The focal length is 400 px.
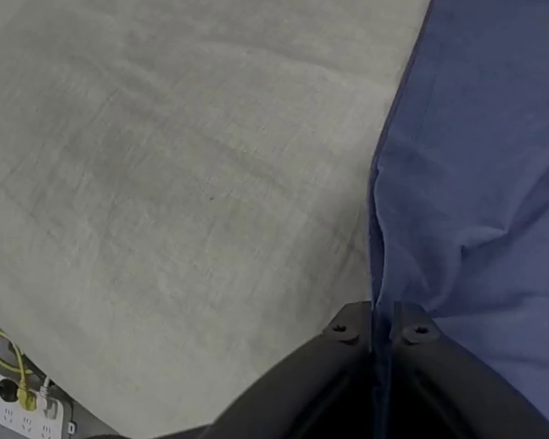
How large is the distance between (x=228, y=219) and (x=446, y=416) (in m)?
0.169

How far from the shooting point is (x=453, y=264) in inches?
8.03

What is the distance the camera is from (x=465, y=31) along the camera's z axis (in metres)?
0.287

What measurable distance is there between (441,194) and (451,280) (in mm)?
55

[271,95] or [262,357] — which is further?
[271,95]

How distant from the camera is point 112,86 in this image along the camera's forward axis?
259 millimetres

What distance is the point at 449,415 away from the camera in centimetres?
6.6

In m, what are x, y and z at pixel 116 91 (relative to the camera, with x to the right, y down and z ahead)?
(-0.115, -0.082, 0.257)

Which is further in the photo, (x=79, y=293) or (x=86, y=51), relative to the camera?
(x=86, y=51)

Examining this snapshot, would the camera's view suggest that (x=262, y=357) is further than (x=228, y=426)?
Yes

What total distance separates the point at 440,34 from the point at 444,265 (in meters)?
0.205

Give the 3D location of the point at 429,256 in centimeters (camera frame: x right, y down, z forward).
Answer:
(8.3, 2.3, 20.6)

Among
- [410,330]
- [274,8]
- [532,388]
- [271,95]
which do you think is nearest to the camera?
[410,330]

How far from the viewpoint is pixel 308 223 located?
0.720ft

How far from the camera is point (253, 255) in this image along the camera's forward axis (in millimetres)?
212

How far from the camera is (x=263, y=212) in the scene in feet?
0.729

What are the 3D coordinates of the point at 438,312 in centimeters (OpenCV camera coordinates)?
(8.3, 5.2, 19.5)

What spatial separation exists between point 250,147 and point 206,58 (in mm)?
86

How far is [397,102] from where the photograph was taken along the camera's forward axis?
0.833ft

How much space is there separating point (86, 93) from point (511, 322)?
0.308 m

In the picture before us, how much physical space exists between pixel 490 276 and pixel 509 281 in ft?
0.042

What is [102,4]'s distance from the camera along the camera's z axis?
29.9cm

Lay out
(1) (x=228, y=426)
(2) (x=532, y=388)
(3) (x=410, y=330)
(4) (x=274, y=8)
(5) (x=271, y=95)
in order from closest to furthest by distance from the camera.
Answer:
1. (1) (x=228, y=426)
2. (3) (x=410, y=330)
3. (2) (x=532, y=388)
4. (5) (x=271, y=95)
5. (4) (x=274, y=8)
